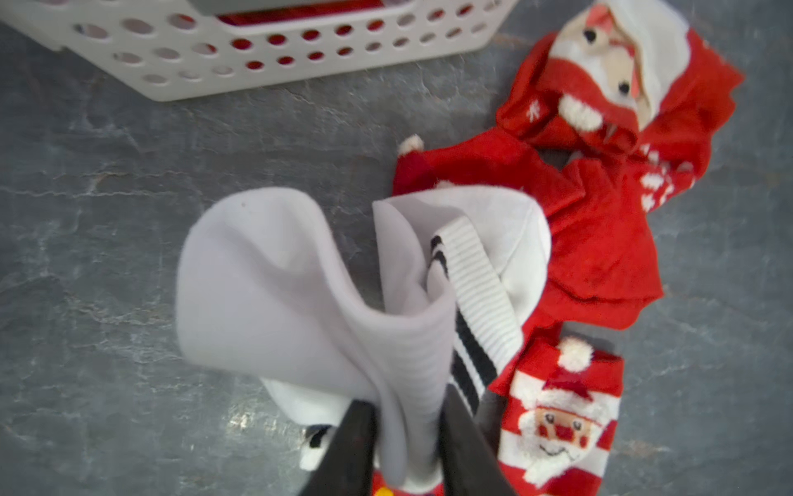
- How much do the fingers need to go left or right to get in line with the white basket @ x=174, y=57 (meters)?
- 0.096 meters left, approximately.
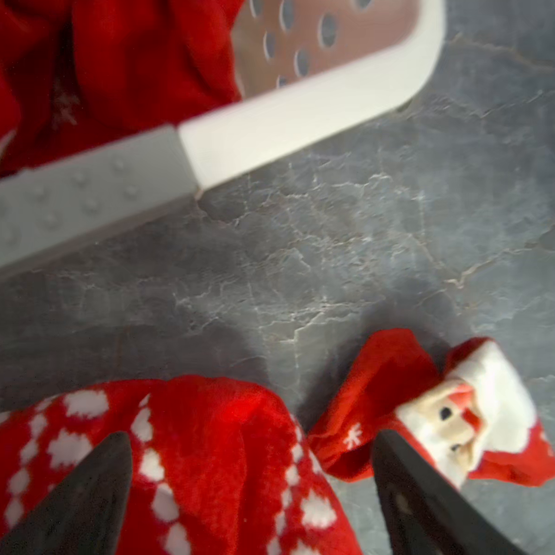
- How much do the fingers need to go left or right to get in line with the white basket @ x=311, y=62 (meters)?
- 0.021 meters right, approximately.
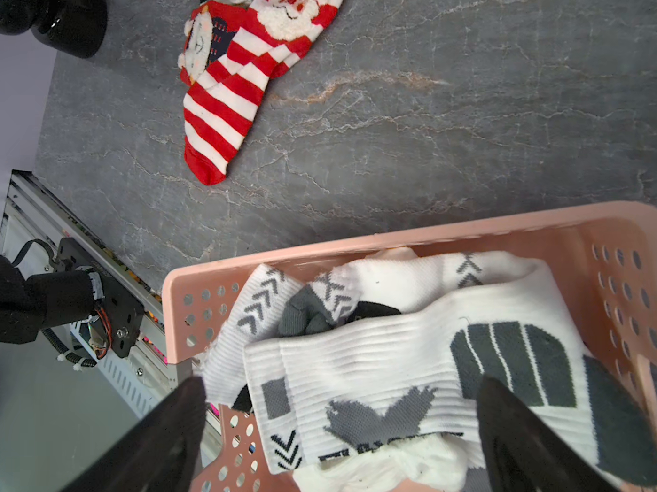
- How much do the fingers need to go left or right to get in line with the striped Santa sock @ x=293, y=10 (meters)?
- 0.040 meters left, approximately.
